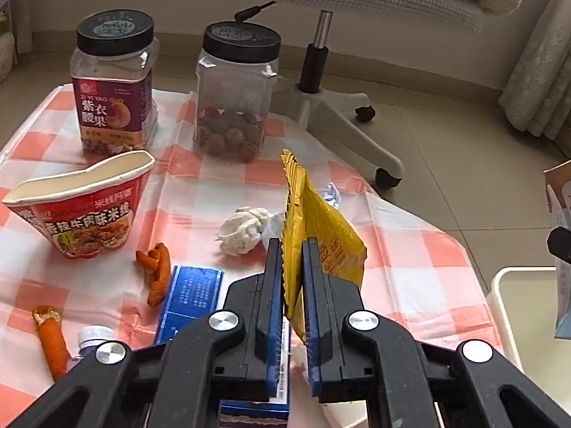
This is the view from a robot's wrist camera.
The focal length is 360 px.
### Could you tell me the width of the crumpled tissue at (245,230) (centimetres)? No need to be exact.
4 centimetres

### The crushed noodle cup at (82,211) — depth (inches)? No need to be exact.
11 inches

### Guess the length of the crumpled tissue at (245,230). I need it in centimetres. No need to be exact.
6 centimetres

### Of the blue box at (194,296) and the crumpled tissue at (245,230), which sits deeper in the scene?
the crumpled tissue

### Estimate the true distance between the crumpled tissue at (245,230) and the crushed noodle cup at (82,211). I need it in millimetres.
155 millimetres

